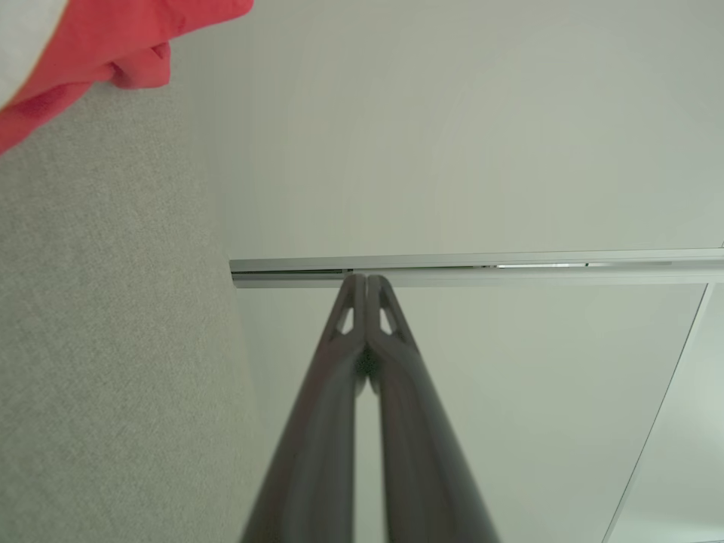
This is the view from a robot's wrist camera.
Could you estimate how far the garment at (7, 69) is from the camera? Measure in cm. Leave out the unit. 10.1
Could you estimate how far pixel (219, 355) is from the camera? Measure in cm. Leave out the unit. 36.9
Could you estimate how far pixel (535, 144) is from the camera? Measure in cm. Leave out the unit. 63.8
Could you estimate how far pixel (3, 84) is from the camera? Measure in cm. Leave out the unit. 10.3
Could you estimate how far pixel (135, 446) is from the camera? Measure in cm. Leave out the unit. 23.8
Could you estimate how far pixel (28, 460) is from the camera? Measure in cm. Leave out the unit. 16.5
